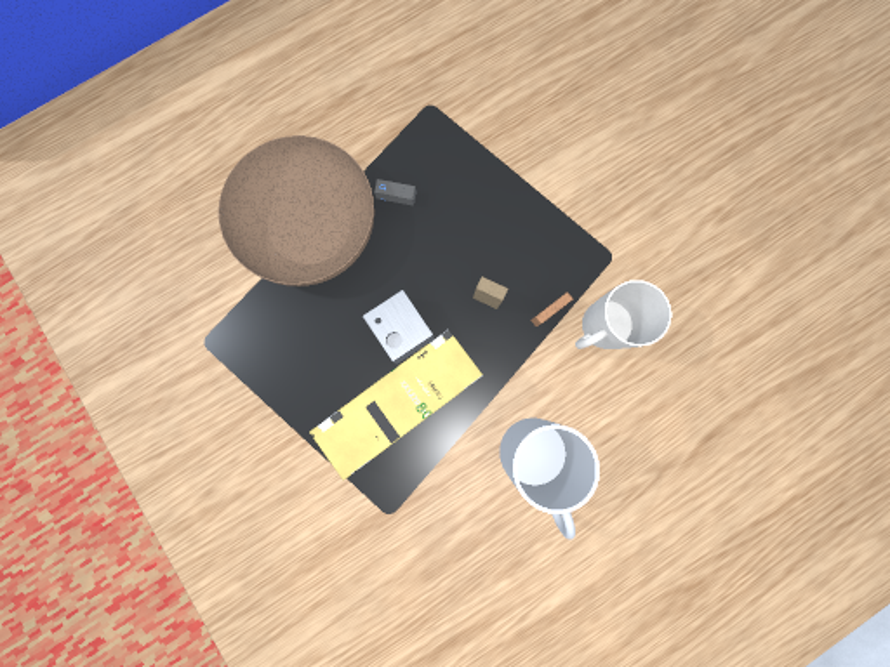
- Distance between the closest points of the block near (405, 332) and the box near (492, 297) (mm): 73
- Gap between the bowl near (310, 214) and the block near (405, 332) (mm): 62
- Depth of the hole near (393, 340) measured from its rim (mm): 11
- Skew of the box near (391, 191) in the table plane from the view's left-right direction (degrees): 11
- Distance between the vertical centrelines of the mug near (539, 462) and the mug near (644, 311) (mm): 192
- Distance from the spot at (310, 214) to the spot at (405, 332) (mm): 220
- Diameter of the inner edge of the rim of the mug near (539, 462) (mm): 81
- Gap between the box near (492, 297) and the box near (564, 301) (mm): 47
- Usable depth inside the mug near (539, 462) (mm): 112
